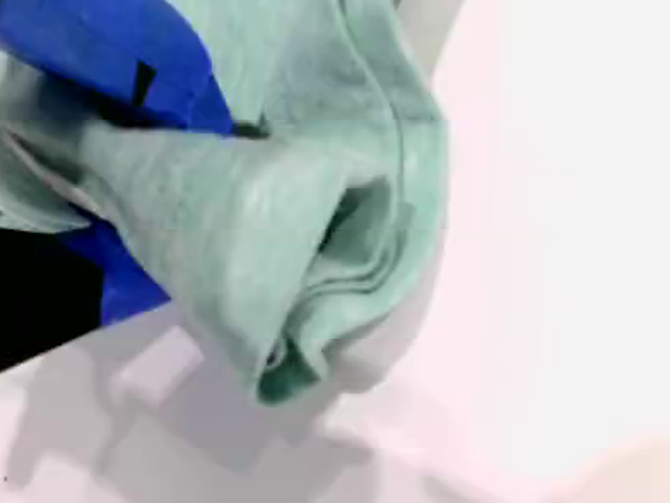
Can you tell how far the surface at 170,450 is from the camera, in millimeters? Approximately 144mm
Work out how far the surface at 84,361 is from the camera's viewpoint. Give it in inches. Approximately 6.2in
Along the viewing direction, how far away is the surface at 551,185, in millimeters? Approximately 127mm
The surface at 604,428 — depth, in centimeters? Approximately 11.6cm
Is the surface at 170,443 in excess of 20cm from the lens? No
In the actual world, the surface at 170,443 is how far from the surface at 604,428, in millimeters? Approximately 80mm
